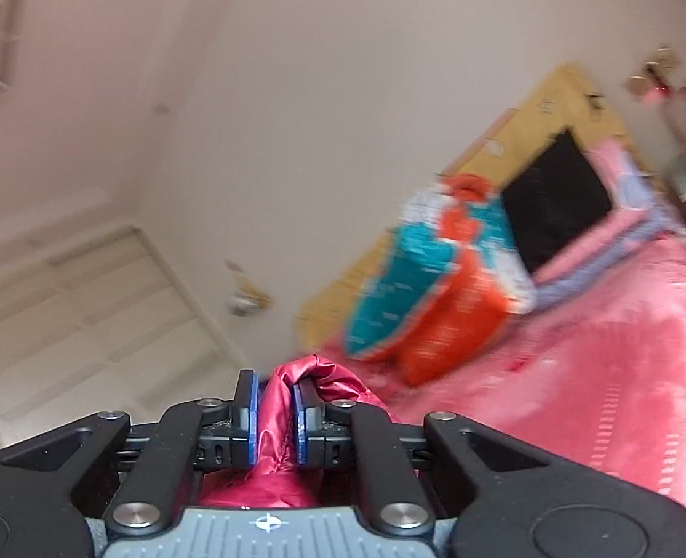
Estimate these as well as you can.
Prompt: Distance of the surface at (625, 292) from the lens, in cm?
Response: 98 cm

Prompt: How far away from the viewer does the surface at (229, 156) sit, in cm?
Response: 238 cm

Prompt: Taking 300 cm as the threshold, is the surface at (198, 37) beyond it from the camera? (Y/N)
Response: N

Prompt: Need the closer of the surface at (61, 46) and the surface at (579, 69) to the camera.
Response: the surface at (579, 69)

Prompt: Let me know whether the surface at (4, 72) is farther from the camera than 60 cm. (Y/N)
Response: Y

